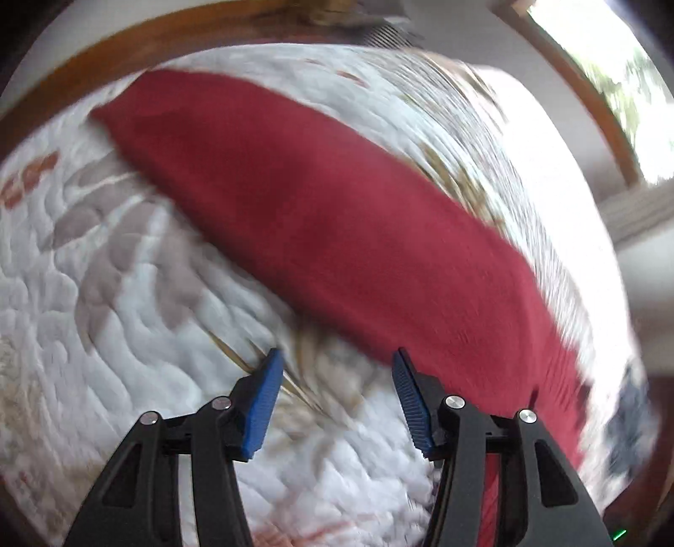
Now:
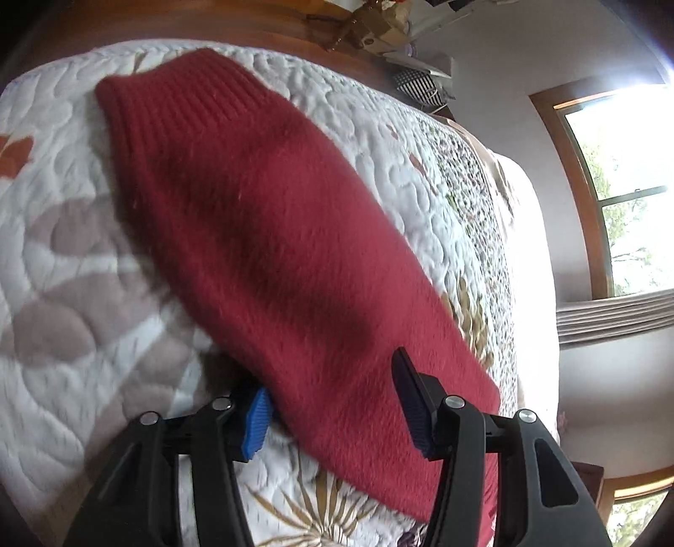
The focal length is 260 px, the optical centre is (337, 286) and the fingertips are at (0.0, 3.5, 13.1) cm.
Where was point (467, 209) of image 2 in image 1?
[427, 101]
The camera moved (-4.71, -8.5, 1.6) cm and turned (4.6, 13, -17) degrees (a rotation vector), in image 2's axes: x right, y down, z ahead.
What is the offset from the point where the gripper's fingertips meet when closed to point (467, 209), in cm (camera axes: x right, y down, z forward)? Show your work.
Same point in image 1: (427, 101)
Lens distortion: too large to triangulate
Estimated depth ≈ 28.9 cm
Right of the camera ≈ 16.5 cm
Down from the camera ≈ -9.8 cm
From the fingertips = (right, down, depth) - fingertips = (16.5, -9.8, 28.9) - (0.0, 3.5, 13.1) = (16.5, -13.3, 15.8) cm
Between the fingers? no
